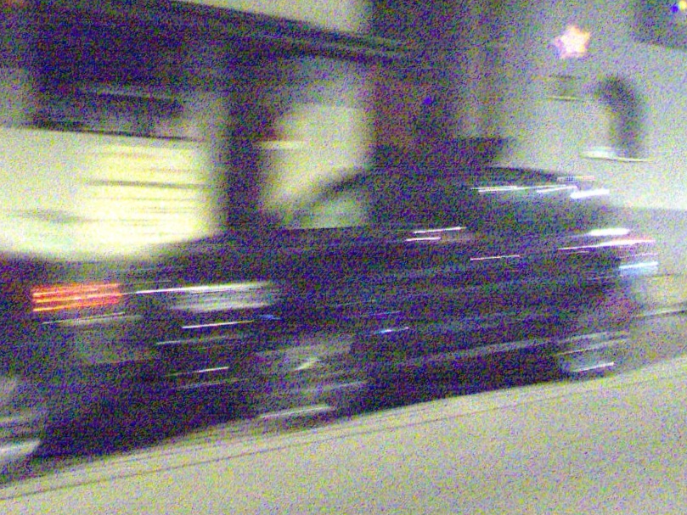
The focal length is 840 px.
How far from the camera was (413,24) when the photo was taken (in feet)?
46.7

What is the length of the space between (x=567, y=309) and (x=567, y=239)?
557 millimetres

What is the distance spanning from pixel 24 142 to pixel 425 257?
4289 millimetres

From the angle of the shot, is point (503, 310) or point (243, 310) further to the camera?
point (503, 310)

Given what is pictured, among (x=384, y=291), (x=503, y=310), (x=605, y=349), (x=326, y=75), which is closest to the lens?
(x=384, y=291)

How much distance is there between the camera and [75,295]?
15.1 feet

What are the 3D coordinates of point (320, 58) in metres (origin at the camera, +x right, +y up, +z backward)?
(-0.28, 2.34, -10.11)

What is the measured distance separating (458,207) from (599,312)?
149 centimetres

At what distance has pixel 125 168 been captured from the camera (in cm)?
860

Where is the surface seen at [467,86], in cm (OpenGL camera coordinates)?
(192, 259, -1337)

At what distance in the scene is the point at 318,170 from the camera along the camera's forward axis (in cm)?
1020

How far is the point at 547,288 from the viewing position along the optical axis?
684 cm

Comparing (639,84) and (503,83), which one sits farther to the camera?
(639,84)

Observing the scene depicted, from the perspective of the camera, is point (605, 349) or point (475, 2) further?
point (475, 2)

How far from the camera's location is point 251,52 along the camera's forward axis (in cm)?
1024

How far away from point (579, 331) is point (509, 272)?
1.15 meters

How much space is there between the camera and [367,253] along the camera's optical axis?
577 cm

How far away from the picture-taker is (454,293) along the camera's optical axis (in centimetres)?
616

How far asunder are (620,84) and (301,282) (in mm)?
10010

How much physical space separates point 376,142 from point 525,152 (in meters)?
3.23

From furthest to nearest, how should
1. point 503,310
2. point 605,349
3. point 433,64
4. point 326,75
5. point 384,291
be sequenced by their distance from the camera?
point 433,64
point 326,75
point 605,349
point 503,310
point 384,291

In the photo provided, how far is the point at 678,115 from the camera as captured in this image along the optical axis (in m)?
14.8

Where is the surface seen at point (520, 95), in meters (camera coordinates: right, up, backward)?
(2.56, 2.31, -12.56)
